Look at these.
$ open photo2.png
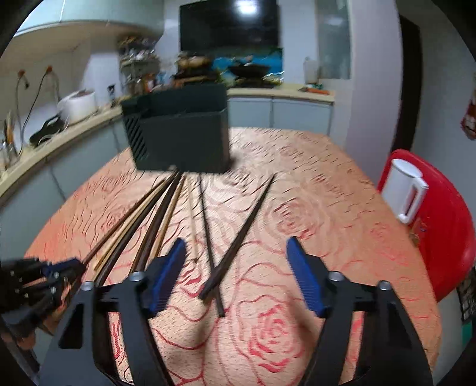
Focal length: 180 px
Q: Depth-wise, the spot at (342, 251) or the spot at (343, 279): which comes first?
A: Pretty sure it's the spot at (343, 279).
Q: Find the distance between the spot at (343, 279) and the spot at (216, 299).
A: Roughly 12.0 centimetres in a straight line.
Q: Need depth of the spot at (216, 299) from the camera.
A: Close to 14.8 centimetres.
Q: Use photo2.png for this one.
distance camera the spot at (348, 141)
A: Around 78.5 centimetres.
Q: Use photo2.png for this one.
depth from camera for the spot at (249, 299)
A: The depth is 15.0 centimetres.
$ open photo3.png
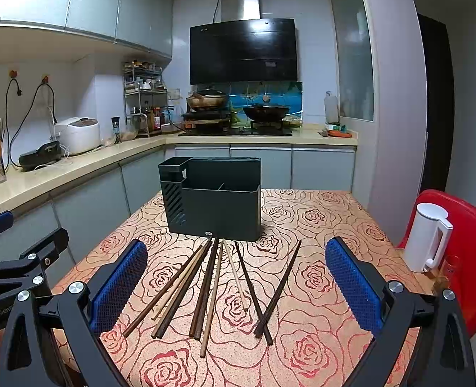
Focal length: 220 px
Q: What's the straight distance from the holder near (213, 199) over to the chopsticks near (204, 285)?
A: Best guess: 17.2 centimetres.
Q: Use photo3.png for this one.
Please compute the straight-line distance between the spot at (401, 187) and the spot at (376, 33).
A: ~75.5 centimetres
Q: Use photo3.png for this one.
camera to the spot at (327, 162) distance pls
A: 120.0 centimetres or so.
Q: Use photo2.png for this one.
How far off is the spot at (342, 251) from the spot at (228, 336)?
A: About 15.6 centimetres apart.
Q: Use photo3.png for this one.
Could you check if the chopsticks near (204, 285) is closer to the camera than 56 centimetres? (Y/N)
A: Y
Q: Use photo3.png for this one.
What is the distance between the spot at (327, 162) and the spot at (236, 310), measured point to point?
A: Approximately 110.1 centimetres.
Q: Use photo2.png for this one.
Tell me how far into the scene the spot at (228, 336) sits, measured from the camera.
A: The spot at (228, 336) sits about 12.0 centimetres away.
